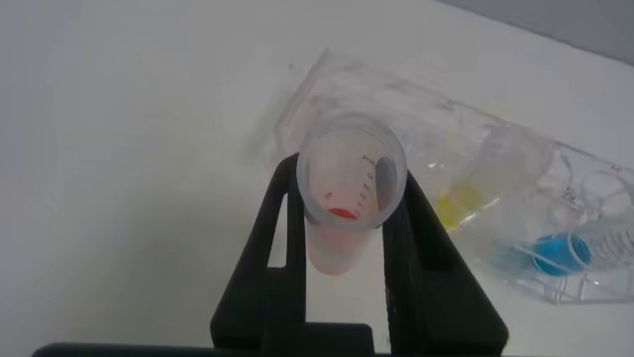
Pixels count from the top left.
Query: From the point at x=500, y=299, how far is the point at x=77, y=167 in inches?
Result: 15.0 inches
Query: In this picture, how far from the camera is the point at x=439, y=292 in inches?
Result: 2.9 inches
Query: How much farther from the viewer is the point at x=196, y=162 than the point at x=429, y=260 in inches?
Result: 8.4 inches
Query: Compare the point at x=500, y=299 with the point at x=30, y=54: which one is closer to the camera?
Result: The point at x=500, y=299
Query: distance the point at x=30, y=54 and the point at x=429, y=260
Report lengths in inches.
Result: 18.3 inches
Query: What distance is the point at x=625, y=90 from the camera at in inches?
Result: 12.2 inches
